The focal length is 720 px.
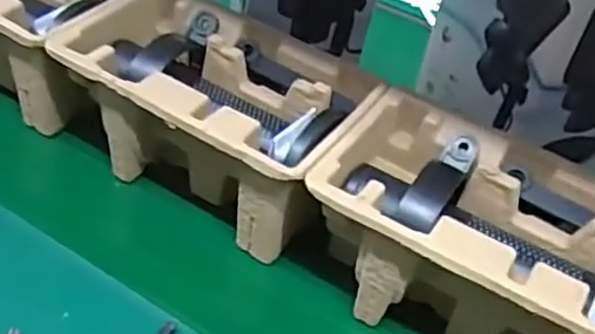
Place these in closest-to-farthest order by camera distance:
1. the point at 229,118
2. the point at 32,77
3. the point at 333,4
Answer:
the point at 229,118 < the point at 32,77 < the point at 333,4

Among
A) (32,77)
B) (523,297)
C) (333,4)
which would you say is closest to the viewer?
(523,297)

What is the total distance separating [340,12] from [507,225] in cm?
25.6

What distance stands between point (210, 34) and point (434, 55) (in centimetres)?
22.9

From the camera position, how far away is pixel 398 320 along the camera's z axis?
52.4 centimetres

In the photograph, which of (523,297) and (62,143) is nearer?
(523,297)

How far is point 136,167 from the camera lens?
1.879 ft

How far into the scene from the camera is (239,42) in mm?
583

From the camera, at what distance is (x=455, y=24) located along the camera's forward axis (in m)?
0.659

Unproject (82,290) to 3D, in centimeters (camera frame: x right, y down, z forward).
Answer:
(-15.0, 8.6, 48.9)

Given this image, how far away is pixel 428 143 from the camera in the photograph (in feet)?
1.765

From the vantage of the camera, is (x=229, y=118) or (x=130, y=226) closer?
(x=229, y=118)

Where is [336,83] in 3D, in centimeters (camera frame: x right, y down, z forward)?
(3.0, -6.4, 56.1)

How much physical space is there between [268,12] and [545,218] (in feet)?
0.969

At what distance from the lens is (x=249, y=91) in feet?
1.887

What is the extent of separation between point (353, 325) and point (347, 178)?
0.106 meters

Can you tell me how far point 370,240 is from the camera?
47.3 cm

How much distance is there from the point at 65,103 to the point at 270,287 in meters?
0.226

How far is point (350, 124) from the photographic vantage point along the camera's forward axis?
0.510 m

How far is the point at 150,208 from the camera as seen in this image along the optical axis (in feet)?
1.919

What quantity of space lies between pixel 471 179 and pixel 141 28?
11.61 inches

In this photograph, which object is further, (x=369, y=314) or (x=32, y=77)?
(x=32, y=77)

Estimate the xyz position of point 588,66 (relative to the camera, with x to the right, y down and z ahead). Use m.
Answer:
(0.223, -0.077, 0.575)
